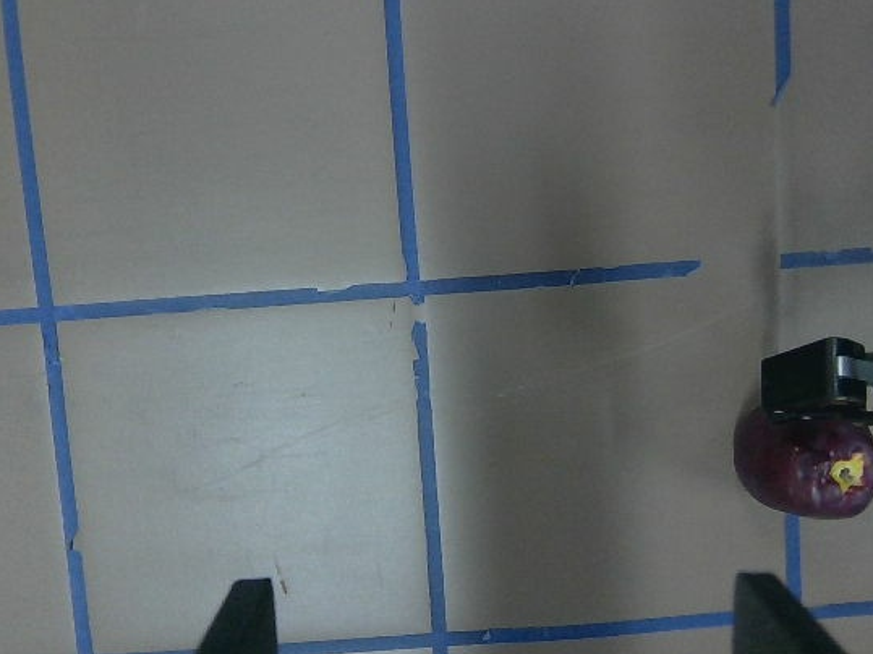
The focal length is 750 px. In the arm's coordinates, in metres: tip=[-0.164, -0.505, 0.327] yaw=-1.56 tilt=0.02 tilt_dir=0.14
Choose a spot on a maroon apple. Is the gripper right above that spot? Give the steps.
Maroon apple: at (817, 468)
Where the gripper would land: (462, 364)
Error right in the image ≈ 0.200 m
Error up in the image ≈ -0.052 m
Image right, in the arm's axes = (cos(yaw), sin(yaw)) = (cos(-1.56), sin(-1.56)) = (0.011, -1.000)
Image up, in the arm's axes = (-sin(yaw), cos(yaw)) = (1.000, 0.011)
Move = error right * image right + error up * image up = 0.200 * (0.011, -1.000) + (-0.052) * (1.000, 0.011) = (-0.050, -0.201) m
New position = tip + move = (-0.164, -0.505) + (-0.050, -0.201) = (-0.214, -0.706) m
Length of the move = sqrt((-0.050)^2 + (-0.201)^2) = 0.207 m
Lined up (within 0.02 m)? 0.207 >= 0.02, so no
